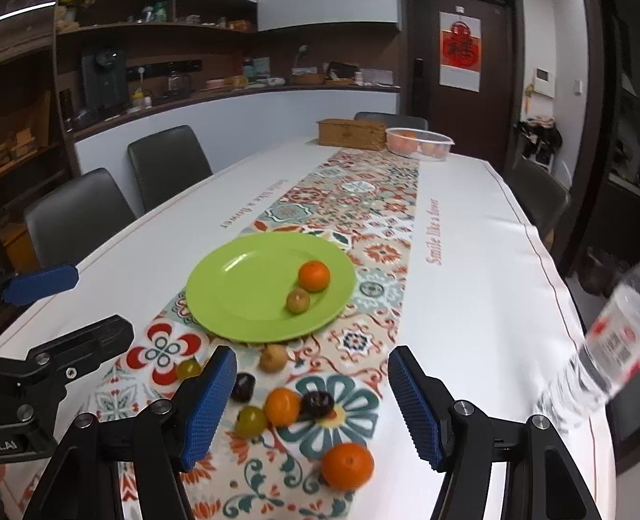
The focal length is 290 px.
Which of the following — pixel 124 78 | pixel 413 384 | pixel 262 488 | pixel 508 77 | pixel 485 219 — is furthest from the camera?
pixel 508 77

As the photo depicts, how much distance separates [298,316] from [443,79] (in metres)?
2.366

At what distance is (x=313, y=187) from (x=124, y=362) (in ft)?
1.797

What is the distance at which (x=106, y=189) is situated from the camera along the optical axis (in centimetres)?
75.6

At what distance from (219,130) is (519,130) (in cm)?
206.3

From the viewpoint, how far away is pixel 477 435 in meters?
0.061

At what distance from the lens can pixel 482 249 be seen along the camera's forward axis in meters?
0.454

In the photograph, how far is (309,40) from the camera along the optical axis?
179.6 cm

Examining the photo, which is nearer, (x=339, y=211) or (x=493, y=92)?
(x=339, y=211)

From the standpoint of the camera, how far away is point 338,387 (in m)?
0.252

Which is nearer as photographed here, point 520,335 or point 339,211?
point 520,335

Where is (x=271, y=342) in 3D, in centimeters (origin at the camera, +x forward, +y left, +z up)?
(29.7, 5.1, -8.9)

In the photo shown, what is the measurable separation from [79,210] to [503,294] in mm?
1107

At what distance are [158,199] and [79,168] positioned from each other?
14.33 inches

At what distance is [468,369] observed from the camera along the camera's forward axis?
26.0 centimetres

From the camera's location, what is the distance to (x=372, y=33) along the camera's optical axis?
5.376ft

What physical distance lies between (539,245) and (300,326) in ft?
1.674

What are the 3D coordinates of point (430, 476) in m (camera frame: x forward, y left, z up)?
(0.173, -0.092, -0.175)

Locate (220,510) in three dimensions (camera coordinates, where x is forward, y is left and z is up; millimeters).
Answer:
(149, 76, -193)

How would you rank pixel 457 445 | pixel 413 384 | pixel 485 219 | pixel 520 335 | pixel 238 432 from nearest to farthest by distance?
pixel 457 445, pixel 413 384, pixel 238 432, pixel 520 335, pixel 485 219

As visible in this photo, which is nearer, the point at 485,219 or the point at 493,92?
the point at 485,219

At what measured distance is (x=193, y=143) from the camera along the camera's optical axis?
1.154 meters

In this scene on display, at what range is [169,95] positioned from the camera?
135.1cm
